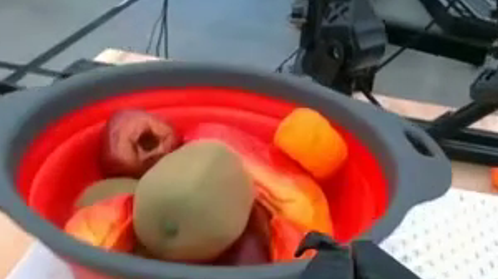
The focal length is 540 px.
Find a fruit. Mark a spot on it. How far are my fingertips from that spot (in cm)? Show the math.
Where the fingertips would meet: at (346, 259), depth ≈ 11.0 cm
Fruit: at (195, 195), depth ≈ 21.7 cm
Ahead = object depth − fingertip depth = 21.7 − 11.0 = 10.7 cm
Right of the fingertips ≈ -5.1 cm
Down from the fingertips ≈ -0.7 cm
Distance = √(ahead² + right² + down²) = √(10.7² + (-5.1)² + (-0.7)²) = 11.9 cm
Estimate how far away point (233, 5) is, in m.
3.720
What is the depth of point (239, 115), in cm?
34.4
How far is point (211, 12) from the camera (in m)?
3.551
